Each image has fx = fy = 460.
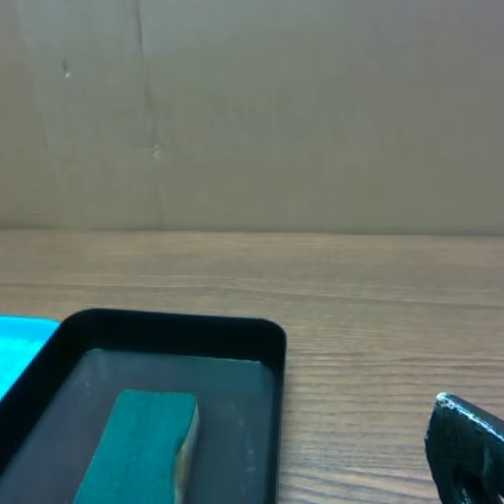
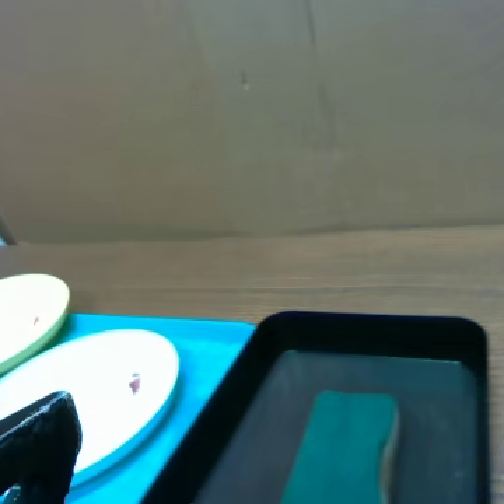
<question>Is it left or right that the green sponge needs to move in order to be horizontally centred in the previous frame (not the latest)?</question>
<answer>right</answer>
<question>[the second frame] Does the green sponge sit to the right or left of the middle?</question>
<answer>right</answer>
